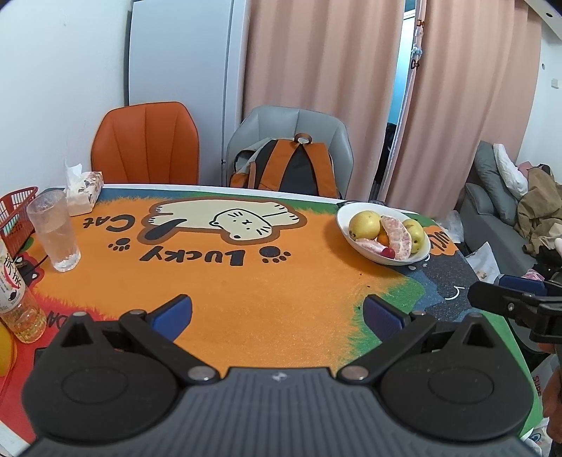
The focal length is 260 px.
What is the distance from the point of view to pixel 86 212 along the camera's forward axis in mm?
483

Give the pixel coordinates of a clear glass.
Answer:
(54,234)

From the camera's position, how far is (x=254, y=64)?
4.271 ft

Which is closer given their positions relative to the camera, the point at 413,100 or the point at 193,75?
the point at 193,75

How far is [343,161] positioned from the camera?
0.905 m

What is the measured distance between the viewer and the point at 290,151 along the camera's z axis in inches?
34.89

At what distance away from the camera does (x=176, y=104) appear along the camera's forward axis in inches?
38.45

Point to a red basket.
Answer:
(16, 214)

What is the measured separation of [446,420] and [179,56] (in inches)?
50.06

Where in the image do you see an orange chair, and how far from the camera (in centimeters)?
(146,144), 98.1 centimeters

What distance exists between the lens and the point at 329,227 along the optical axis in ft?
1.809

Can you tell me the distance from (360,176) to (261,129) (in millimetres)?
1015

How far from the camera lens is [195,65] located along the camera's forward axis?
0.922 m

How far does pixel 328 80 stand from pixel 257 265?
1.414 meters

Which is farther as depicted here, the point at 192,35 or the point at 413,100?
the point at 413,100

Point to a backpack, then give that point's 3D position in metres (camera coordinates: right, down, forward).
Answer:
[295, 165], at (0.057, -0.235, 0.867)

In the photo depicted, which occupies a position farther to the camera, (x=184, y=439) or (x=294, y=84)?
(x=294, y=84)

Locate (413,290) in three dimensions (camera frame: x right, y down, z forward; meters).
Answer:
(0.240, 0.098, 0.415)

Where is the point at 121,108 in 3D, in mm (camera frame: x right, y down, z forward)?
(-687, -549, 890)

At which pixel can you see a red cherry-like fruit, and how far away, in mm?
(388,251), 428 mm

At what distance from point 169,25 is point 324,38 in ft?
2.947

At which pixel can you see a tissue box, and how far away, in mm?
(84,192), 471 mm

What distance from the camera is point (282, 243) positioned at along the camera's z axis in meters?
0.485
